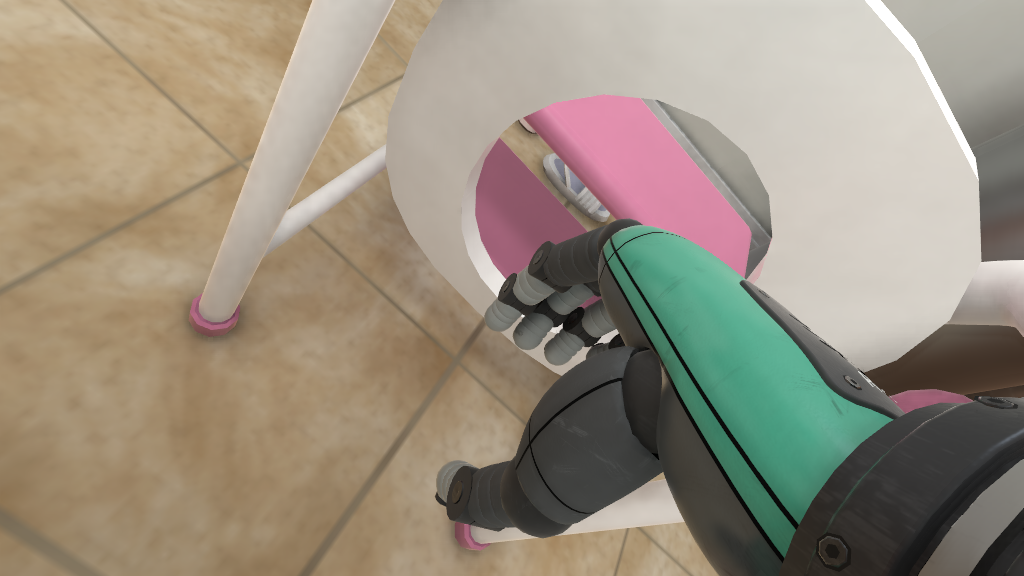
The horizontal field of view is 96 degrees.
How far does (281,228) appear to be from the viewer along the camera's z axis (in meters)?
0.344

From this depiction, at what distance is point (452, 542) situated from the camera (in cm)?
44.6

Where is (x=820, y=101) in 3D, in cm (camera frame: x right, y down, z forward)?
(11.3, -6.8, 16.9)

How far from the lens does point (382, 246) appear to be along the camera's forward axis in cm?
52.8

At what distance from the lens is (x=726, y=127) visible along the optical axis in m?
0.192

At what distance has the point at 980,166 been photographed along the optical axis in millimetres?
537

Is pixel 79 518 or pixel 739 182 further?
pixel 739 182

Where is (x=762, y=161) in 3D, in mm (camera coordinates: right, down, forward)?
(105, -53, 194)

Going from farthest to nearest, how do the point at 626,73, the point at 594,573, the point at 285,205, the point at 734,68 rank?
1. the point at 594,573
2. the point at 285,205
3. the point at 626,73
4. the point at 734,68

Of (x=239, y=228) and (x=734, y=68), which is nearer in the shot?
(x=734, y=68)

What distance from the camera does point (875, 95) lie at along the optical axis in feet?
0.525

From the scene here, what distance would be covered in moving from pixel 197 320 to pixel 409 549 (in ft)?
0.889

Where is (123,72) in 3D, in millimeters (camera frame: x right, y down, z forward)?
(-368, -204, 437)

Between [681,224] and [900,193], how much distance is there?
0.229m

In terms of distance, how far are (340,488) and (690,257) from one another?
15.71 inches

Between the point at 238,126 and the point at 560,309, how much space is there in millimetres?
451

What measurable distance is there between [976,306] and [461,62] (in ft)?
0.954

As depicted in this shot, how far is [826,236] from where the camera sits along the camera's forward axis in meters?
0.202

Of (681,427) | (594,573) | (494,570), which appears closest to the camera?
(681,427)

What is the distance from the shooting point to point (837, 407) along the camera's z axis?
0.074 metres

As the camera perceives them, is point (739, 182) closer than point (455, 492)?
No

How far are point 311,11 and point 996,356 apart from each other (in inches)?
29.81

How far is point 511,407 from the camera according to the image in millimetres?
545
